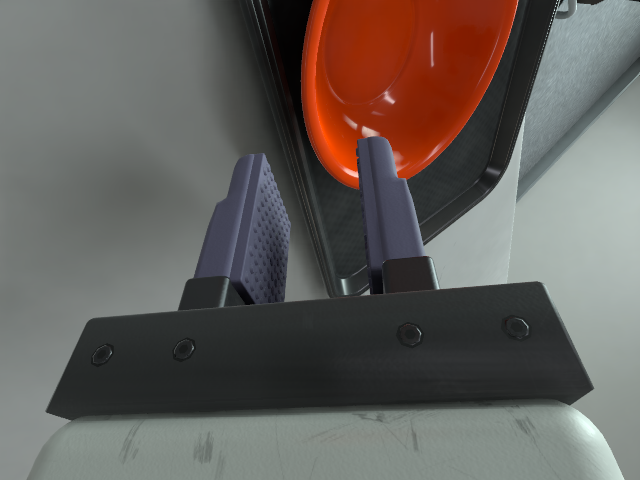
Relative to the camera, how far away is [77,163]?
0.508ft

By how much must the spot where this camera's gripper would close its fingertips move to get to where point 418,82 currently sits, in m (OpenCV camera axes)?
(0.067, -0.087, 0.106)

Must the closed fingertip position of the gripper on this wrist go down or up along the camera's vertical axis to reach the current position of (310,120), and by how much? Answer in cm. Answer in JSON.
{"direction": "up", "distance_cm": 3.5}

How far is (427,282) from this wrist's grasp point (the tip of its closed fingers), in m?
0.067

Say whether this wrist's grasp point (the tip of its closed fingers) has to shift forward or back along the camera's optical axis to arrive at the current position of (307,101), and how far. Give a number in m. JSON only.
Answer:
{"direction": "forward", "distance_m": 0.021}

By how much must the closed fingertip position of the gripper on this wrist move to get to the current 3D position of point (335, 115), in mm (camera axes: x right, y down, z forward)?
(10, -56, 81)

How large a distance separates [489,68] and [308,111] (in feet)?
0.467

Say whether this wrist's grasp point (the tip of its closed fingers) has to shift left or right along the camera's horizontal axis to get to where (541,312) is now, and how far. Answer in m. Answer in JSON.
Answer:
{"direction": "right", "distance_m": 0.039}

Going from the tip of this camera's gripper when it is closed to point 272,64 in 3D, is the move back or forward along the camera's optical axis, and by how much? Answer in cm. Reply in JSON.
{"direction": "forward", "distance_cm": 3.4}

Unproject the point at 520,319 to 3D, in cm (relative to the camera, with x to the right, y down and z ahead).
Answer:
(3.5, 1.4, 6.0)

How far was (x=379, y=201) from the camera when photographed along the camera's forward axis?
9.2 centimetres

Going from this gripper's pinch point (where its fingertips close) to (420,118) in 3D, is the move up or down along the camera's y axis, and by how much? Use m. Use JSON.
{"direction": "up", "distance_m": 0.064}

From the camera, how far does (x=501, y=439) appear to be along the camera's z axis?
0.049 metres

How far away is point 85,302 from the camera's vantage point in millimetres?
196

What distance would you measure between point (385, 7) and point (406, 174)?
97 mm

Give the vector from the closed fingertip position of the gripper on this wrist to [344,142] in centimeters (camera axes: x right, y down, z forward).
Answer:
(1.5, -4.0, 8.2)

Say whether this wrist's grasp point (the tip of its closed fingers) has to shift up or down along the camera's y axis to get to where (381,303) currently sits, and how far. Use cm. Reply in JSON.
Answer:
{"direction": "down", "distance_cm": 3.2}

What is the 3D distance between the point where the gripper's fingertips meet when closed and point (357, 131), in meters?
0.111

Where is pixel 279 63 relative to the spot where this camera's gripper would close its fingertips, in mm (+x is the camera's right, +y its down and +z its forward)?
(-20, -68, 42)

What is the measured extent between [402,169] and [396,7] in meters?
0.093
